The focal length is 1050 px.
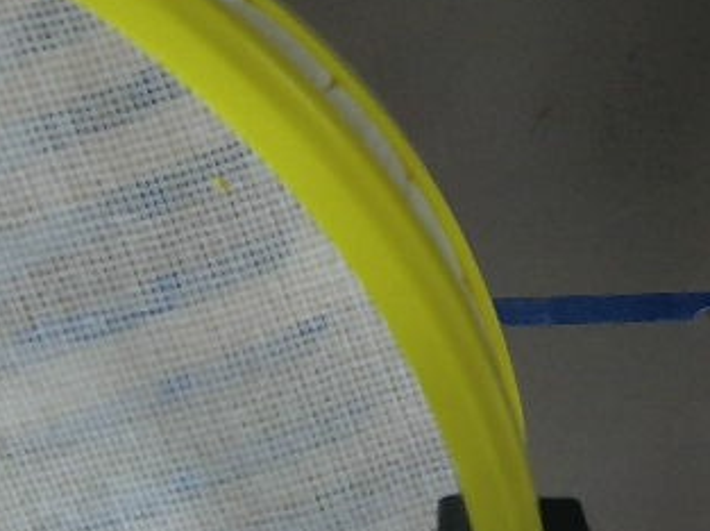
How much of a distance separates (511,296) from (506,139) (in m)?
0.052

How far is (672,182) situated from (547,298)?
0.055 metres

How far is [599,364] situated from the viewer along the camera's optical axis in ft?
1.136

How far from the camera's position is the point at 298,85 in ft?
0.278

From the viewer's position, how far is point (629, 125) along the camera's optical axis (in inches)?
12.53

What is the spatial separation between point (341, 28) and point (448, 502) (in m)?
0.189

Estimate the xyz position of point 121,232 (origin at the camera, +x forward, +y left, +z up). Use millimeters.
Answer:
(161, 35, 5)

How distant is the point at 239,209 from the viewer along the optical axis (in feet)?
0.504

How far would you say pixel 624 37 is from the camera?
30.9 centimetres

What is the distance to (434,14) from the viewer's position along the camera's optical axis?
31.1cm

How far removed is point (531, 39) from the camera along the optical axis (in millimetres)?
311

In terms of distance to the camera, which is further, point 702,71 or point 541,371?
point 541,371

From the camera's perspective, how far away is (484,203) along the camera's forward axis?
12.99 inches

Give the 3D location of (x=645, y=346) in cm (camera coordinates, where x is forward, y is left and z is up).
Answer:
(34.3, -9.6, -2.7)

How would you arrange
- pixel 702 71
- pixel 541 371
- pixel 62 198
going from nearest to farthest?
1. pixel 62 198
2. pixel 702 71
3. pixel 541 371

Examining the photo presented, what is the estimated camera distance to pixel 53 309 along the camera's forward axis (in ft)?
0.550

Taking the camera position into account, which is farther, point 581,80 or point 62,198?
point 581,80

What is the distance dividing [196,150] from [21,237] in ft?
0.108

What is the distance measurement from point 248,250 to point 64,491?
0.171 feet

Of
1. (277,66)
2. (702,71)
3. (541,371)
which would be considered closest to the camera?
(277,66)

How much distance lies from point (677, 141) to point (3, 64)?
0.734ft

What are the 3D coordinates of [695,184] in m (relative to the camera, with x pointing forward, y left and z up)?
(0.323, -0.107, 0.025)

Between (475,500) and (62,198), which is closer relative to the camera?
(475,500)
